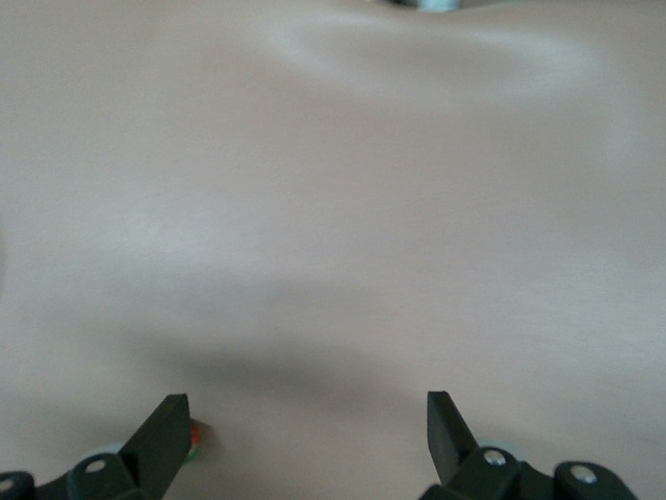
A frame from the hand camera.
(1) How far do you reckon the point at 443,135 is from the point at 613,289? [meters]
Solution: The distance is about 0.158 m.
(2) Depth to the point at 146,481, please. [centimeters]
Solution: It's 11.5 cm away.
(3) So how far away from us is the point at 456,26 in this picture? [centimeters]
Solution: 31.1 cm, roughly.
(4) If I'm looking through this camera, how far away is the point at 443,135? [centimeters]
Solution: 30.2 cm or so.
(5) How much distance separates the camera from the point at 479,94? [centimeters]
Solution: Looks like 30.1 cm.
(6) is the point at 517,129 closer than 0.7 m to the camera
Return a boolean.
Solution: True
